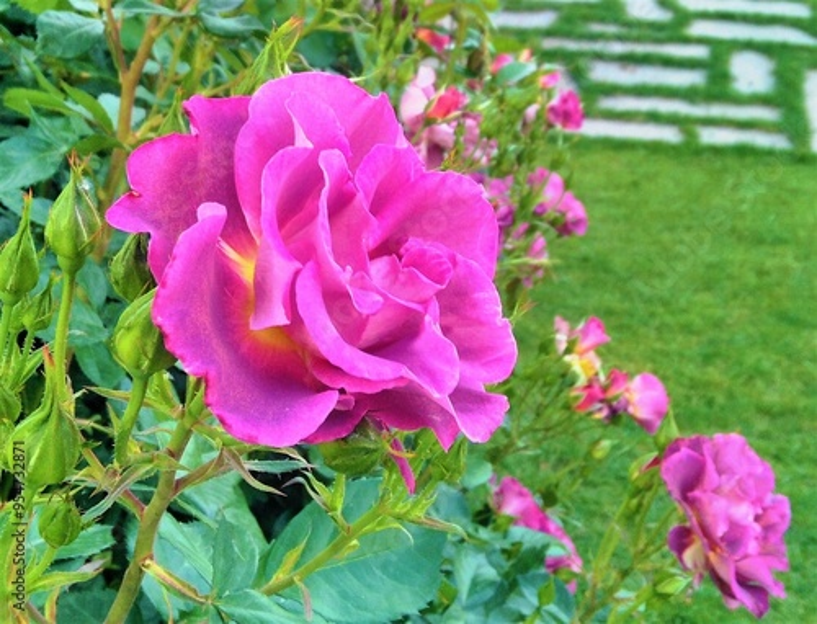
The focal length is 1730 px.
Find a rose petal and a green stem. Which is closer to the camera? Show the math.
Rose petal: at (231, 348), depth: about 33.3 cm
Green stem: at (325, 552), depth: about 41.9 cm
Comparison: 33.3 < 41.9
Closer: rose petal
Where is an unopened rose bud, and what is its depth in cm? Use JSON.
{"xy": [48, 436], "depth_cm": 34.0}
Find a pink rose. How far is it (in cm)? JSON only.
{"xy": [321, 267], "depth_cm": 33.2}
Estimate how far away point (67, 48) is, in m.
0.608
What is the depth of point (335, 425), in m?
0.334
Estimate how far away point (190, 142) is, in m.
0.341
